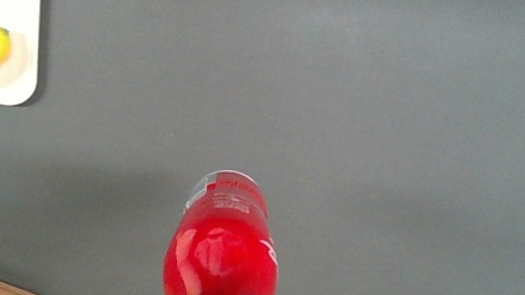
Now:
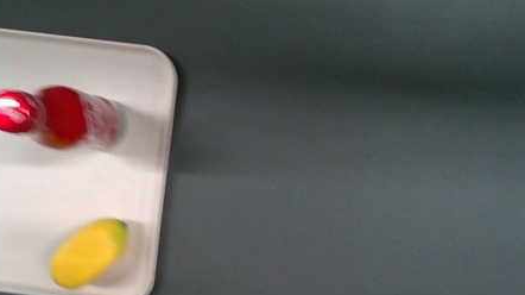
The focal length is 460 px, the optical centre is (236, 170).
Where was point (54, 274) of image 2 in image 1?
out of view
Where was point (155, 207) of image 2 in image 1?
[34, 19]
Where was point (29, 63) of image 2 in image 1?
out of view
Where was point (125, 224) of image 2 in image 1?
[7, 31]
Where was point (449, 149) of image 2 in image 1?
out of view
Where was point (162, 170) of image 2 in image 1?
out of view
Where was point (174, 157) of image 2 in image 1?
out of view
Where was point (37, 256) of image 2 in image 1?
out of view
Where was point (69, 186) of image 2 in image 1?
out of view
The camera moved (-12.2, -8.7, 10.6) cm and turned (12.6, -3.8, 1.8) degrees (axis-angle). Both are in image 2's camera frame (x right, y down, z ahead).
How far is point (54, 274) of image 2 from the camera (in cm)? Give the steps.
Same point in image 1: out of view, so can't triangulate
Depth ≈ 43.0 cm
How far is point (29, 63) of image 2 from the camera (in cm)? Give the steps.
Same point in image 1: out of view, so can't triangulate
Depth ≈ 46.6 cm
